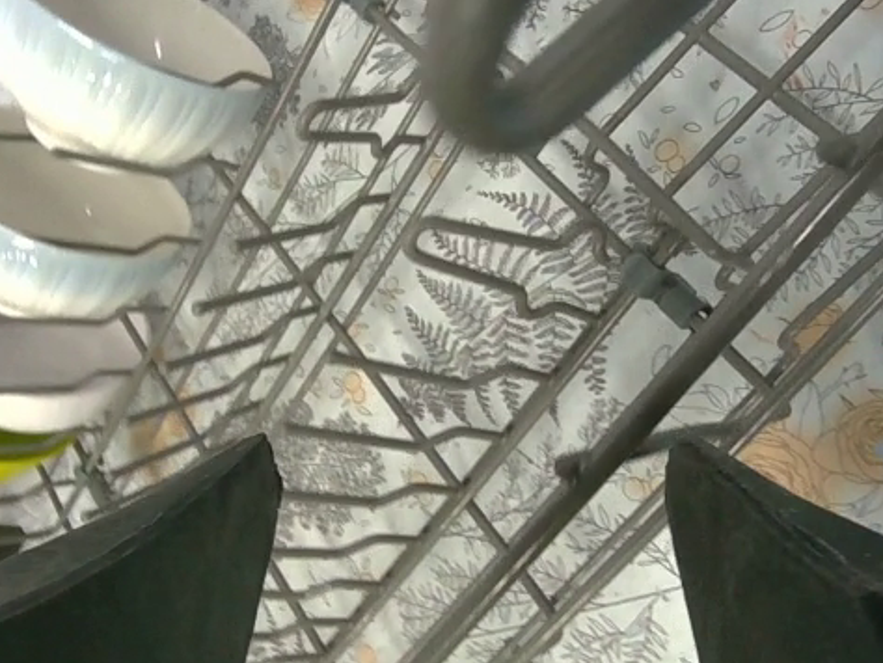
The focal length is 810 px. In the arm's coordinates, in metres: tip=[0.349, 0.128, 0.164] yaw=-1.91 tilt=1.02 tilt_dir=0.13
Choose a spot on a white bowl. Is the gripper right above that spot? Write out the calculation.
White bowl: pixel (112, 53)
Spot straight below the gripper: (748, 402)
Error right in the image ≈ -0.189 m
Error up in the image ≈ 0.126 m
Image right, in the arm's axes = (cos(yaw), sin(yaw)) = (cos(-1.91), sin(-1.91)) = (-0.333, -0.943)
Image up, in the arm's axes = (-sin(yaw), cos(yaw)) = (0.943, -0.333)
Move = error right × image right + error up × image up = -0.189 × (-0.333, -0.943) + 0.126 × (0.943, -0.333) = (0.182, 0.136) m
Target = tip + move = (0.349, 0.128) + (0.182, 0.136) = (0.531, 0.264) m
Distance to move = √(0.182² + 0.136²) = 0.227 m
Lined up (within 0.02 m)? 0.227 ≥ 0.02, so no
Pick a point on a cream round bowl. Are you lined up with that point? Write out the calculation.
Cream round bowl: pixel (51, 230)
Spot straight below the gripper: (748, 402)
Error right in the image ≈ -0.248 m
Error up in the image ≈ 0.069 m
Image right, in the arm's axes = (cos(yaw), sin(yaw)) = (cos(-1.91), sin(-1.91)) = (-0.333, -0.943)
Image up, in the arm's axes = (-sin(yaw), cos(yaw)) = (0.943, -0.333)
Move = error right × image right + error up × image up = -0.248 × (-0.333, -0.943) + 0.069 × (0.943, -0.333) = (0.148, 0.211) m
Target = tip + move = (0.349, 0.128) + (0.148, 0.211) = (0.497, 0.339) m
Distance to move = √(0.148² + 0.211²) = 0.258 m
Lined up (within 0.02 m)? 0.258 ≥ 0.02, so no
